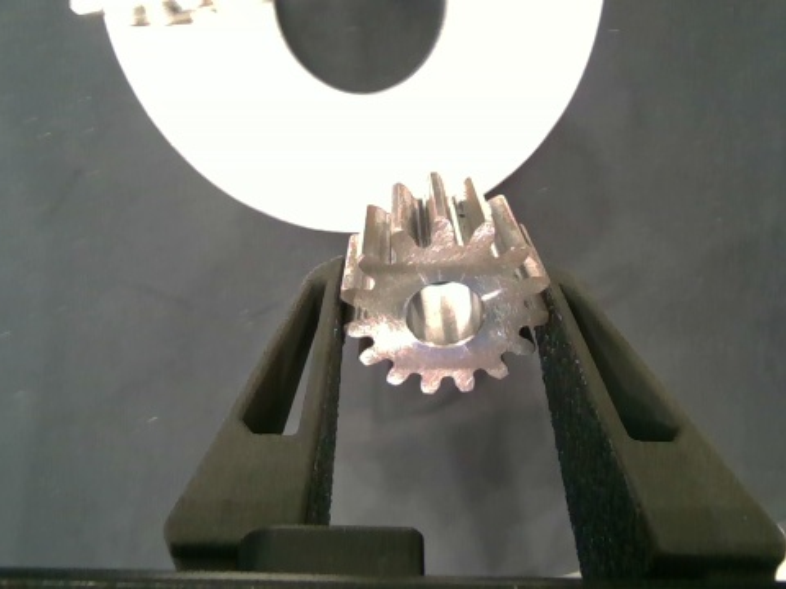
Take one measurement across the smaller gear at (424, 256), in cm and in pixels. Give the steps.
Actual span ~ 4.2 cm
Endpoints: (393, 194), (480, 369)
Span in the image = sqrt((480 - 393)**2 + (369 - 194)**2) = 195 px
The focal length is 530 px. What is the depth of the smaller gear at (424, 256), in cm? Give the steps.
Distance = focal length * actual span / span in the image = 530 * 4.2 / 195 = 11.4 cm
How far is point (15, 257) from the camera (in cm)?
17.9
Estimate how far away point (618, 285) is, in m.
0.21
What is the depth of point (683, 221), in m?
0.20
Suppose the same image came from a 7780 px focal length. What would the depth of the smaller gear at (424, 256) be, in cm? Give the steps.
Distance = focal length * actual span / span in the image = 7780 * 4.2 / 195 = 167.6 cm
